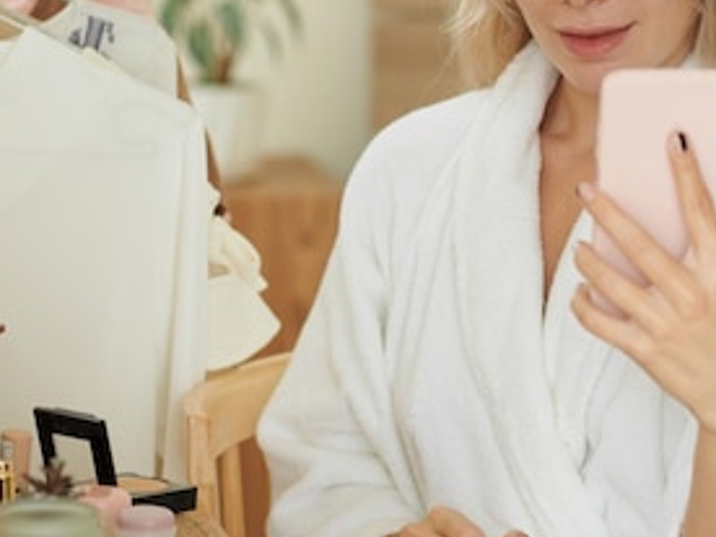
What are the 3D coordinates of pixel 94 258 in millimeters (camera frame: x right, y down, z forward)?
(-226, -9, 1922)

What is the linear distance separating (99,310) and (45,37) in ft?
0.78

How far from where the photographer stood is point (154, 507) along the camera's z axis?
144 cm

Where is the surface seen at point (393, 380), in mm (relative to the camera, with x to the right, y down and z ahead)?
(28, 90, 1807)

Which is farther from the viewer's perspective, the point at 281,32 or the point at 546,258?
the point at 281,32

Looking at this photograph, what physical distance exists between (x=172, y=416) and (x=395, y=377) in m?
0.22

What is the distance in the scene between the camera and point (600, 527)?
1.66 meters

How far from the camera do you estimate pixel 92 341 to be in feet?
6.30

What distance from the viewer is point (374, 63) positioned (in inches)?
153

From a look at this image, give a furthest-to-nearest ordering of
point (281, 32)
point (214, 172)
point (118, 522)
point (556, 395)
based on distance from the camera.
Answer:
point (281, 32)
point (214, 172)
point (556, 395)
point (118, 522)

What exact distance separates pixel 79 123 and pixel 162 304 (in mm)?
171

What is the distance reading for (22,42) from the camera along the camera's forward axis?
1907mm

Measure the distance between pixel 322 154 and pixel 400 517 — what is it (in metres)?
2.34

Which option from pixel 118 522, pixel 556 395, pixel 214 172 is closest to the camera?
pixel 118 522

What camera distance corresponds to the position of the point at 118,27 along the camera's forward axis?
6.69 feet

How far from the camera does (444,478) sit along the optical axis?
176 centimetres

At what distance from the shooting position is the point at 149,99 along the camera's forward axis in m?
1.91

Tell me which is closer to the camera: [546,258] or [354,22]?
[546,258]

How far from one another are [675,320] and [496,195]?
0.53 metres

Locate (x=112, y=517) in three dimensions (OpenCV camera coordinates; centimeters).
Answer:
(-15, 16, 141)

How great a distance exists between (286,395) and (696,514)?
1.55 ft

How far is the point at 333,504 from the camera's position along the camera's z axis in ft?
5.72

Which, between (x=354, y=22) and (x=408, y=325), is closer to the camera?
(x=408, y=325)
